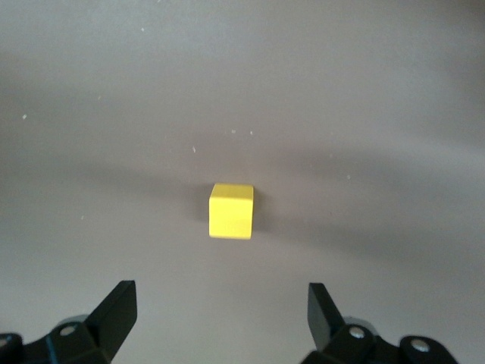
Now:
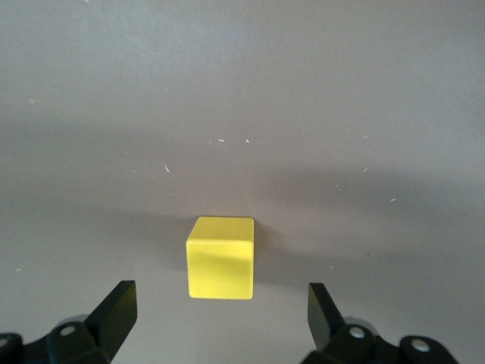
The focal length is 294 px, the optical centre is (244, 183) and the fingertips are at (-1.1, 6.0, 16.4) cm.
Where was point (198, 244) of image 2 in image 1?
[217, 200]
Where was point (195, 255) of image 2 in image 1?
[214, 207]
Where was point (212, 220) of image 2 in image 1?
[225, 185]
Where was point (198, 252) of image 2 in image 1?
[217, 206]
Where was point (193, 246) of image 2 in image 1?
[214, 201]
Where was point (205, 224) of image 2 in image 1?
[220, 188]
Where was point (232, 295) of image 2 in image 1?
[237, 235]
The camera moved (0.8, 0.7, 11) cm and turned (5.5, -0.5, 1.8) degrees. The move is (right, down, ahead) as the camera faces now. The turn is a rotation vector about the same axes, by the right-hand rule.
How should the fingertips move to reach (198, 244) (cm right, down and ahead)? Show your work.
Same point in image 1: (217, 200)
Lens distortion: small
Without the rotation = (217, 200) rotated by (-5.5, 0.5, -1.8) degrees = (220, 229)
Disparity in x = 220 - 198 = 22 px
Pixels from centre = 220 - 244 = -24 px
Depth = (focal length * move right - pixels from centre * move ahead) / disparity = (294 * 0.8 - (-24) * 11) / 22 = (235.2 - (-264)) / 22 = 499.2 / 22 = 22.7 cm
Right of the camera = (x - centre x) * depth / focal length = (198 - 244) * 22.7 / 294 = -3.6 cm
Down from the camera = (y - centre y) * depth / focal length = (244 - 183) * 22.7 / 294 = 4.7 cm
From the fingertips = (right, down, depth) - fingertips = (-3.6, 4.7, 22.7) - (-1.1, 6.0, 16.4) = (-2.5, -1.3, 6.3) cm
Would the fingertips close on that exact spot? no
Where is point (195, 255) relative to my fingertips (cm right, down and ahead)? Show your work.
Same point in image 1: (214, 207)
Lens distortion: small, but the point shifts too little to triangulate reliably
Depth ≈ 22.1 cm
Right of the camera = (x - centre x) * depth / focal length = (195 - 244) * 22.1 / 294 = -3.7 cm
Down from the camera = (y - centre y) * depth / focal length = (255 - 183) * 22.1 / 294 = 5.4 cm
From the fingertips = (right, down, depth) - fingertips = (-3.7, 5.4, 22.1) - (-1.1, 6.0, 16.4) = (-2.6, -0.6, 5.7) cm
Would the fingertips close on that exact spot? no
